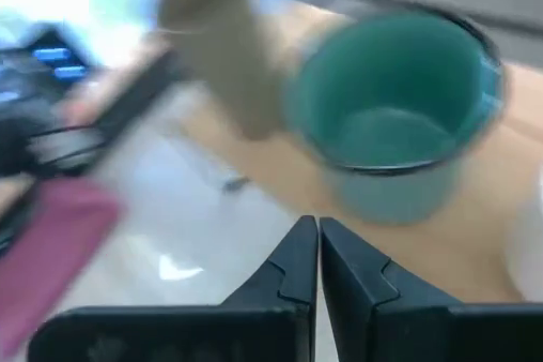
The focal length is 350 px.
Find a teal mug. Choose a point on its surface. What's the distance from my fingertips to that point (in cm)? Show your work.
Where the fingertips would meet: at (326, 231), depth ≈ 10.9 cm
Teal mug: at (394, 92), depth ≈ 23.8 cm
Ahead = object depth - fingertip depth = 23.8 - 10.9 = 12.9 cm
Right of the fingertips ≈ 5.9 cm
Down from the fingertips ≈ -7.3 cm
Distance = √(ahead² + right² + down²) = √(12.9² + 5.9² + (-7.3)²) = 16.0 cm
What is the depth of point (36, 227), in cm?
49.8
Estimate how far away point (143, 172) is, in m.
0.515
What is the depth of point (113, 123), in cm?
57.2
